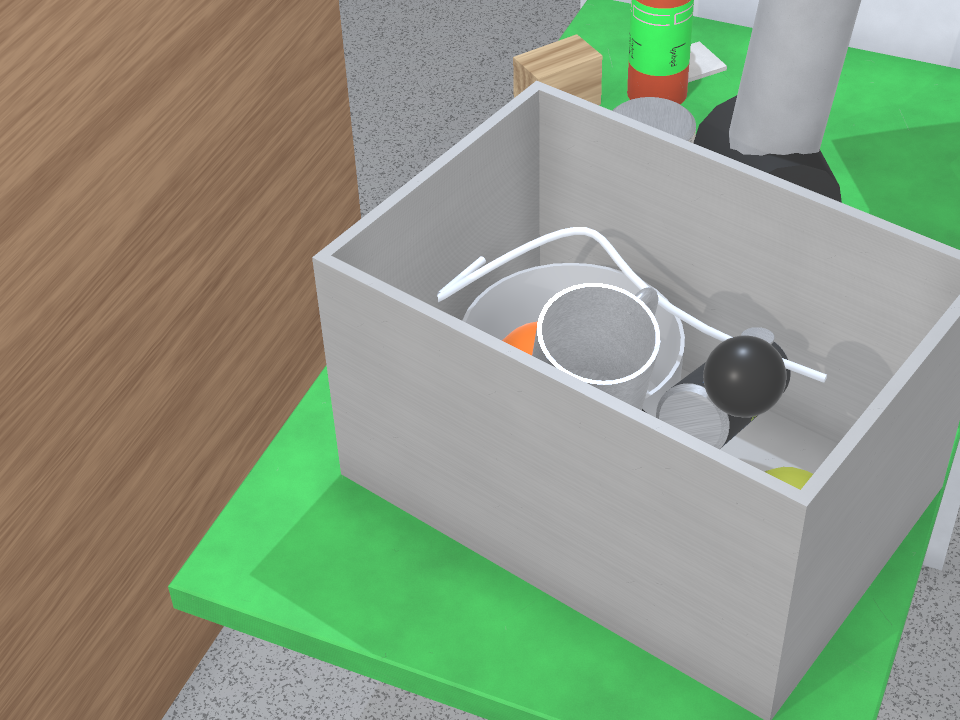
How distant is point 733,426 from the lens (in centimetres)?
107.2

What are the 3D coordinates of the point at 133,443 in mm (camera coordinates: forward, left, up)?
(1722, 376, -91)

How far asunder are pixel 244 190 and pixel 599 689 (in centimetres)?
90.6

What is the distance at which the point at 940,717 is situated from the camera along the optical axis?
1935 millimetres

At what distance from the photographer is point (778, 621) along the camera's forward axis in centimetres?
98.8

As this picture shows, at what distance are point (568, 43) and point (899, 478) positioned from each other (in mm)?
653

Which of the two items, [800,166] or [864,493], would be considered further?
[800,166]

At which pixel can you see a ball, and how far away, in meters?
[744,376], 1.018 meters

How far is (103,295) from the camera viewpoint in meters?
1.589

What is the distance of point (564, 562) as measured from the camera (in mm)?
1105

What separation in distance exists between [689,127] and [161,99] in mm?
529

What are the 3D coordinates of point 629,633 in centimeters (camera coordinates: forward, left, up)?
(110.5, -10.4, -19.1)

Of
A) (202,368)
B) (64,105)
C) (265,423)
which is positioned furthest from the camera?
(265,423)

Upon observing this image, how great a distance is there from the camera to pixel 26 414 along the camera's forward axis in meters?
1.517

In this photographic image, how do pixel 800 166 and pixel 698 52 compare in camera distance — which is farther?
pixel 698 52

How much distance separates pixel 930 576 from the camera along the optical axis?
2.090 metres

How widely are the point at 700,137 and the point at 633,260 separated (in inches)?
5.23

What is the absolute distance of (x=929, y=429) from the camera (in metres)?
1.086
